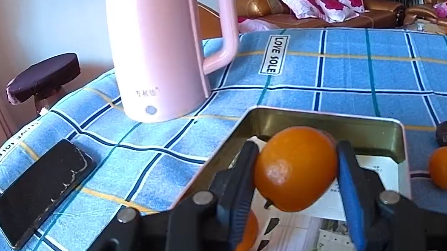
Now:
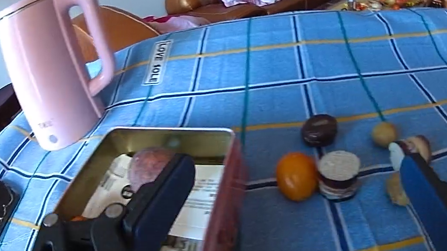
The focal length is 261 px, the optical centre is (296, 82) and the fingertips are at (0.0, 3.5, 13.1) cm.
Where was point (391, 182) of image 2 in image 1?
out of view
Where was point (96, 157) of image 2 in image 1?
[235, 134]
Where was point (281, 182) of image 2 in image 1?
[435, 171]
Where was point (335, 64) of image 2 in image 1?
out of view
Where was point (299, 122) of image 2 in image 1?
[428, 126]
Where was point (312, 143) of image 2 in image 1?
out of view
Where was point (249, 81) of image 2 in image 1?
[375, 86]
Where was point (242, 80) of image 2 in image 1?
[368, 84]
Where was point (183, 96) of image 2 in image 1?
[309, 90]
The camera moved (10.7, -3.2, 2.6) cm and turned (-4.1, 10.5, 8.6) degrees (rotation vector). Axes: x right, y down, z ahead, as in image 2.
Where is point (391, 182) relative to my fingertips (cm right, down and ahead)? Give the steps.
Match in image 1: out of view, so can't triangulate
Depth by eye ≈ 18.5 cm
Right of the camera ≈ 7.5 cm
Down from the camera ≈ 7.8 cm
Offset = (right, down, depth) - fingertips = (7.5, 7.8, 18.5) - (0.0, 3.5, 13.1) = (7.5, 4.3, 5.4) cm
Would closing now pinch that exact spot? no
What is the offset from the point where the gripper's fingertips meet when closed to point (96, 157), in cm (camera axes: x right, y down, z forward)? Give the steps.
Match in image 1: (235, 134)
Lens distortion: too large to triangulate
Depth by eye ≈ 19.2 cm
Right of the camera ≈ -19.6 cm
Down from the camera ≈ 7.3 cm
Offset = (right, down, depth) - fingertips = (-19.6, 7.3, 19.2) - (0.0, 3.5, 13.1) = (-19.6, 3.8, 6.1) cm
Would closing now pinch that exact spot? no
